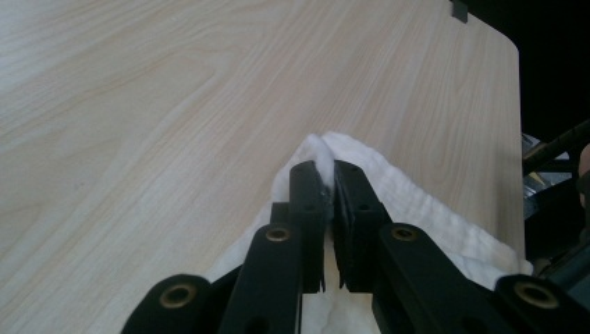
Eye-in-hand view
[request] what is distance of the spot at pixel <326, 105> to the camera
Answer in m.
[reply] 0.207m
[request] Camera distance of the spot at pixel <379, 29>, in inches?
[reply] 11.1in
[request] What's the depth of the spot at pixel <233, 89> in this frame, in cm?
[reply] 18.7cm
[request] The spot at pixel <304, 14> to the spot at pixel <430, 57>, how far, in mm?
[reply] 129mm
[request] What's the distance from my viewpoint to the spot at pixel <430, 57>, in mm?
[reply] 287mm
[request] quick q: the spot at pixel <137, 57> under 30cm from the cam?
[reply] yes
